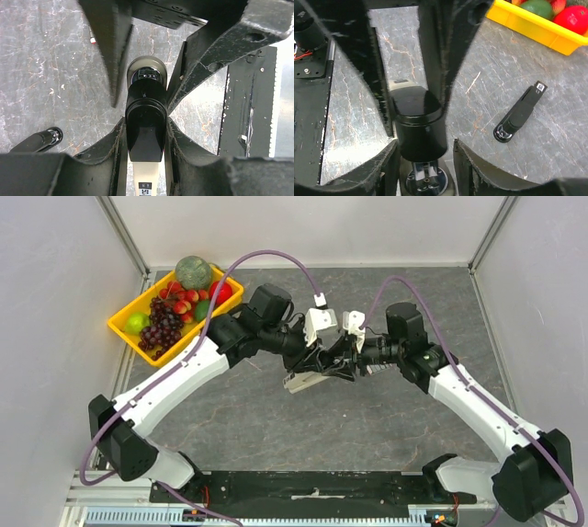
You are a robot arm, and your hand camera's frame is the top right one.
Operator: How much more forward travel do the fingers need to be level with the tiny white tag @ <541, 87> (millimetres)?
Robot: 216 mm.
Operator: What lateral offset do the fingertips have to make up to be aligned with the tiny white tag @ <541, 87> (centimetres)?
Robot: Right: 23 cm.
